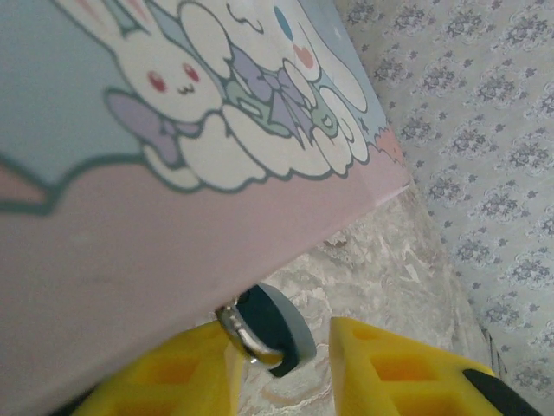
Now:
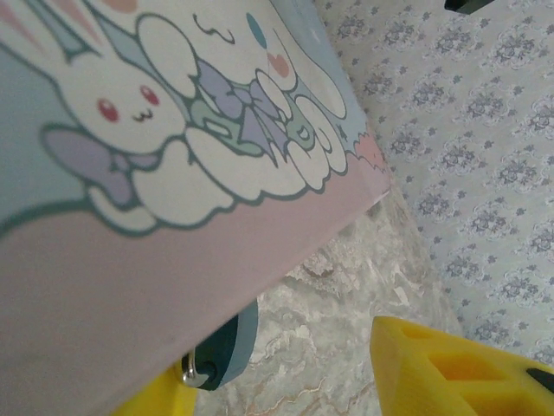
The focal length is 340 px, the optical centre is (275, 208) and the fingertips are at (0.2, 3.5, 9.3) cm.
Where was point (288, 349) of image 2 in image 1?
[306, 307]
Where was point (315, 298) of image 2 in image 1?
[330, 265]
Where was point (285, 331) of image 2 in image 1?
[303, 290]
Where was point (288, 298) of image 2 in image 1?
[305, 262]
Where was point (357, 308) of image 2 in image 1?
[369, 278]
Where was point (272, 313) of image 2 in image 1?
[291, 273]
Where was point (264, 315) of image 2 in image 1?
[284, 275]
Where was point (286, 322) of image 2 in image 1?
[303, 283]
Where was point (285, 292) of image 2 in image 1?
[302, 256]
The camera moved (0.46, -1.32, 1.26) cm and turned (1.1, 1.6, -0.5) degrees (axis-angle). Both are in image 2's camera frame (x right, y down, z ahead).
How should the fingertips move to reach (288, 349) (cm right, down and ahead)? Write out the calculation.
Same point in image 1: (306, 307)
Lens distortion: small
Corrected for the turn = (306, 307) rotated by (-1.1, -1.6, 0.5) degrees = (296, 314)
Disparity in y = 314 - 349 = -35 px
Pixels from centre = 314 - 208 = 106 px
Depth = (focal length * move down - pixels from centre * move ahead) / disparity = (340 * (-1.32) - 106 * 1.26) / (-35) = (-448.8 - 133.56) / (-35) = -582.36 / (-35) = 16.6 cm
Right of the camera = (x - centre x) * depth / focal length = (288 - 275) * 16.6 / 340 = 0.6 cm
Down from the camera = (y - centre y) * depth / focal length = (349 - 208) * 16.6 / 340 = 6.9 cm
From the fingertips = (right, down, depth) - fingertips = (0.6, 6.9, 16.6) - (0.2, 3.5, 9.3) = (0.4, 3.4, 7.3) cm
Between the fingers? no
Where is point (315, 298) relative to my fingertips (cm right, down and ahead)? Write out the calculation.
Same point in image 1: (330, 265)
Lens distortion: small
Corrected for the turn = (330, 265) rotated by (-1.1, -1.6, 0.5) degrees = (320, 272)
Disparity in y = 272 - 298 = -26 px
Pixels from centre = 272 - 208 = 64 px
Depth = (focal length * move down - pixels from centre * move ahead) / disparity = (340 * (-1.32) - 64 * 1.26) / (-26) = (-448.8 - 80.64) / (-26) = -529.44 / (-26) = 20.4 cm
Right of the camera = (x - centre x) * depth / focal length = (315 - 275) * 20.4 / 340 = 2.4 cm
Down from the camera = (y - centre y) * depth / focal length = (298 - 208) * 20.4 / 340 = 5.4 cm
From the fingertips = (right, down, depth) - fingertips = (2.4, 5.4, 20.4) - (0.2, 3.5, 9.3) = (2.2, 1.9, 11.1) cm
Between the fingers? no
